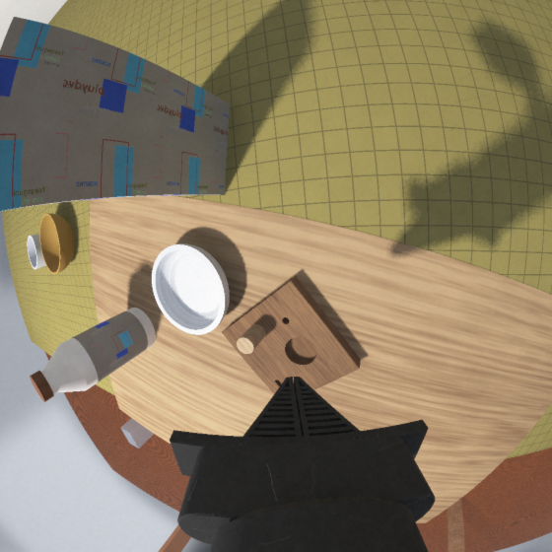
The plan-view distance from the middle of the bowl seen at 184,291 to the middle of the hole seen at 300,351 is 4.6 inches.
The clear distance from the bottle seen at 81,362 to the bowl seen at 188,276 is 2.4 inches.
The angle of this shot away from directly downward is 25 deg.
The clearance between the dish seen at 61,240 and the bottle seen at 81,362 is 5.5 inches.
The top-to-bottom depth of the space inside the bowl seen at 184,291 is 0.8 inches.
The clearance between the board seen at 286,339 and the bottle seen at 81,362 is 4.6 inches.
